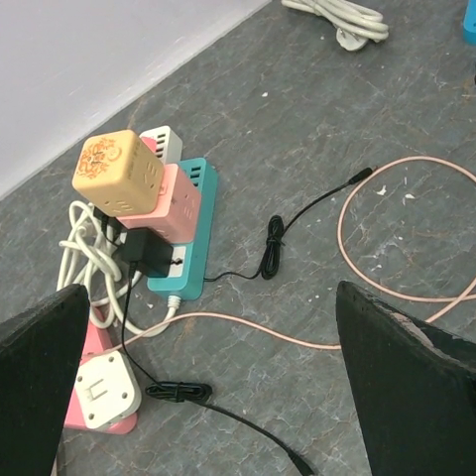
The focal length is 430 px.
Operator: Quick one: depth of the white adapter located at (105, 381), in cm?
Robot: 40.4 centimeters
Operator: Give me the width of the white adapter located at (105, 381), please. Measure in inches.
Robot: 2.3 inches
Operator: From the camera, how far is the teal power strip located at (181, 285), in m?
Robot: 0.428 meters
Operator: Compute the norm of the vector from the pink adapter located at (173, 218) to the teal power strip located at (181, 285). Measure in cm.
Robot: 6.9 centimeters
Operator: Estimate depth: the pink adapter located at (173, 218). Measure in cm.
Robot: 40.6 centimeters
